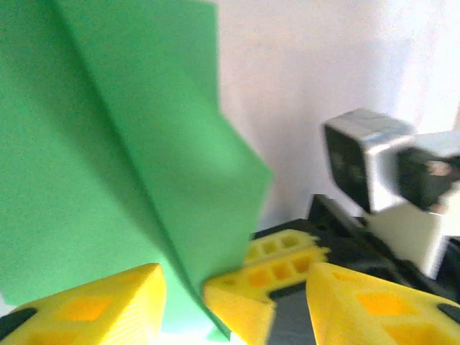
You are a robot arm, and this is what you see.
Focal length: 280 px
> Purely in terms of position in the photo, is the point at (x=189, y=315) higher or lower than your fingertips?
Lower.
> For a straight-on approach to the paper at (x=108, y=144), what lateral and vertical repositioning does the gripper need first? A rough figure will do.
Left 48 mm; up 35 mm.
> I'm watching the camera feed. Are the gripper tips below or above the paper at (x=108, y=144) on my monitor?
Below.
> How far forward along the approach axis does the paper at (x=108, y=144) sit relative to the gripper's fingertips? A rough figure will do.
33 mm.
